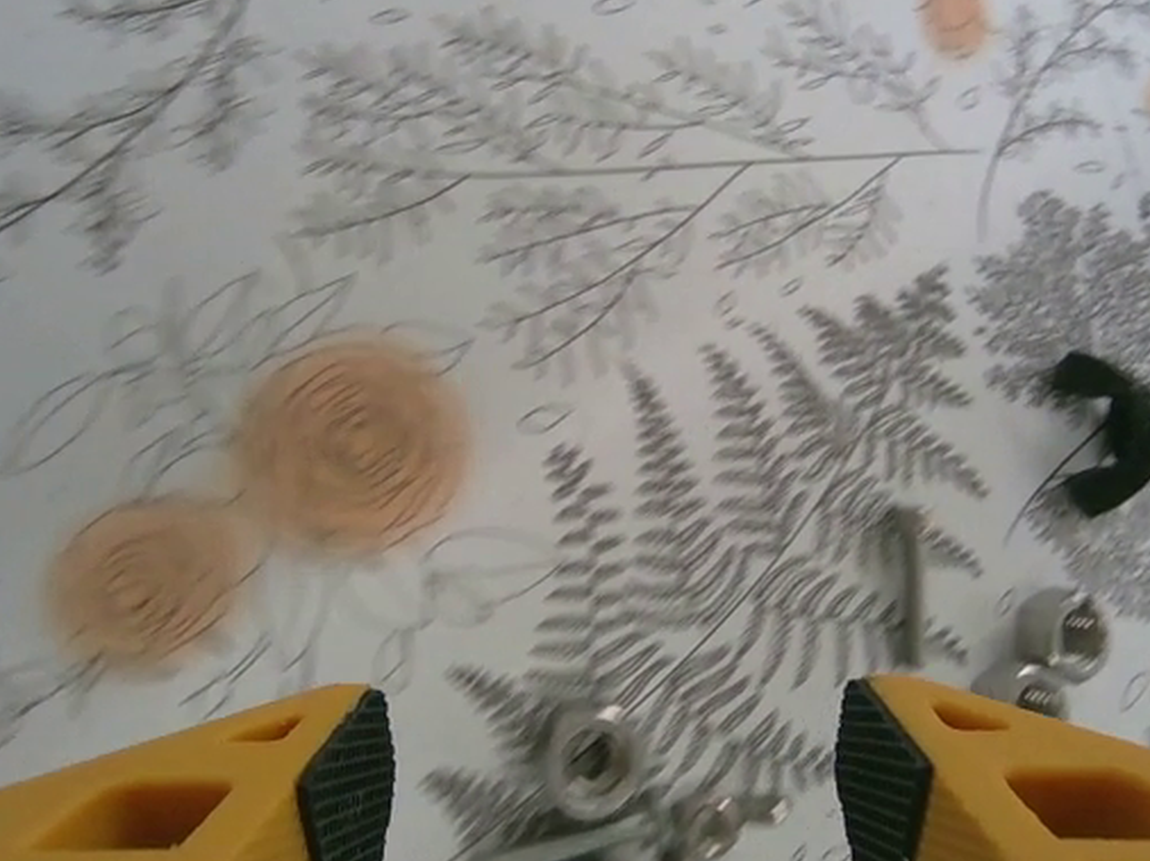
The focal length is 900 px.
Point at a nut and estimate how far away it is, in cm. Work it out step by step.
Pixel: (1064, 634)
Opposite edges: (1019, 609), (1107, 652)
Span in pixels = √((1107 - 1019)² + (652 - 609)²) = 98 px
Real span ≈ 2.1 cm
Distance from the camera = focal length · real span / span in pixels = 900 · 2.1 / 98 = 19.3 cm
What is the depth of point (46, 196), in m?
0.152
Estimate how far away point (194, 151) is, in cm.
16.0
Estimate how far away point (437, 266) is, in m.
0.172
